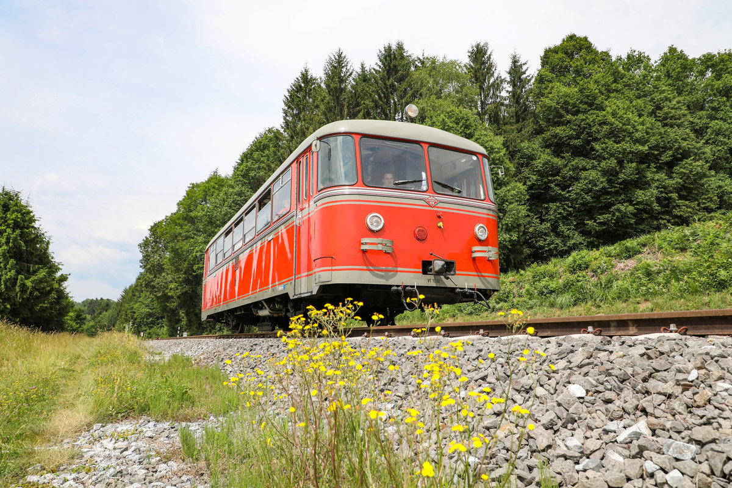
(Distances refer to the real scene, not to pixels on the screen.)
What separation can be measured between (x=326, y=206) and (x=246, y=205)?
518cm

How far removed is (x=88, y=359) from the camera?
9.57 meters

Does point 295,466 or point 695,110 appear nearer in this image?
point 295,466

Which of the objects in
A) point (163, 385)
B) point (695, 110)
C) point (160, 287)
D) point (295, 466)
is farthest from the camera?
point (160, 287)

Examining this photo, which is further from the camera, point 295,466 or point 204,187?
point 204,187

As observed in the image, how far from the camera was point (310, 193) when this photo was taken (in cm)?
696

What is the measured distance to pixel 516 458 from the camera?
2.66 meters

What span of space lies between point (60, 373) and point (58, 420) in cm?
362

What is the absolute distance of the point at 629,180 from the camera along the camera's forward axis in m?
25.4

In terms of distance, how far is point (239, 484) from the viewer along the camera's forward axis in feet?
9.35

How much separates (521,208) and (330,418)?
23862mm

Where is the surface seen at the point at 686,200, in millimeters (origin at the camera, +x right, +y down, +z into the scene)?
(17769, -2384, 26078)

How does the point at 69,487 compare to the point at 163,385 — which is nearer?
the point at 69,487

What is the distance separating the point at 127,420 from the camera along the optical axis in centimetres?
493

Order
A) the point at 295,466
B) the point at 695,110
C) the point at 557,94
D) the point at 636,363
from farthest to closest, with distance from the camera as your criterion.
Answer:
the point at 695,110 → the point at 557,94 → the point at 636,363 → the point at 295,466

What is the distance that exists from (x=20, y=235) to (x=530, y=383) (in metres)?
33.5

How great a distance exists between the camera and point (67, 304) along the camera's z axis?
29.4 m

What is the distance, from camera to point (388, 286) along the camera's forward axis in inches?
258

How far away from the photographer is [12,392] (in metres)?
5.32

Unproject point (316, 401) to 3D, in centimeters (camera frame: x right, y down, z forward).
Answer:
(-39, 125, 372)

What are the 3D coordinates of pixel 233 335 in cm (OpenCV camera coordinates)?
(-361, 250, 1288)

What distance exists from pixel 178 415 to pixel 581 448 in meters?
4.13

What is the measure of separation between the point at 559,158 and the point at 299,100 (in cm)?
1912
